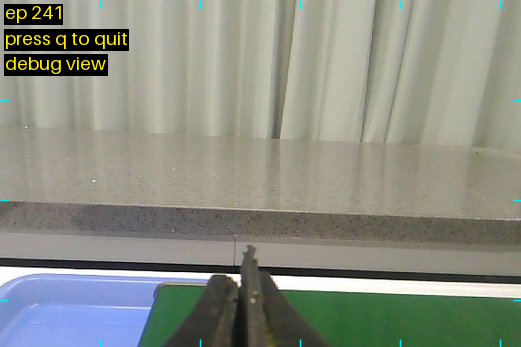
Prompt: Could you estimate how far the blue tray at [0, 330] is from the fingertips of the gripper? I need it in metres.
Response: 0.439m.

